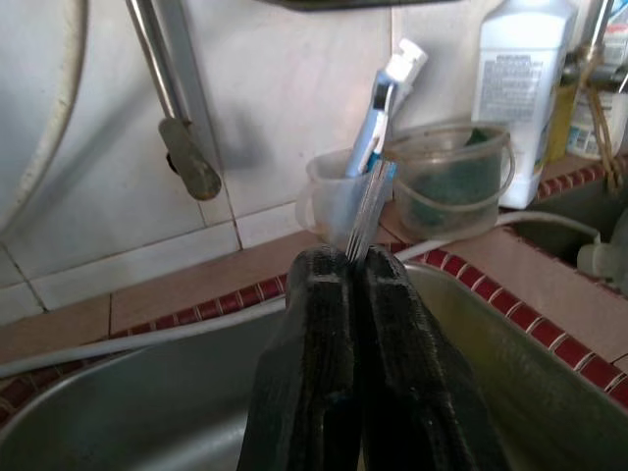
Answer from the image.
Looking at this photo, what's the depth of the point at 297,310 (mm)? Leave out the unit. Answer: 70
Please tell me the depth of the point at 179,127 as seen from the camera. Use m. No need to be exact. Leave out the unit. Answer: 0.27
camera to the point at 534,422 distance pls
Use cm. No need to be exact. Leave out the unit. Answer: 31
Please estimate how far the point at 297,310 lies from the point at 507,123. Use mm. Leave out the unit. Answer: 389
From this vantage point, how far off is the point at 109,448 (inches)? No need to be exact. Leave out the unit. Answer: 13
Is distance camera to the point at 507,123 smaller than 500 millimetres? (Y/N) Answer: Y
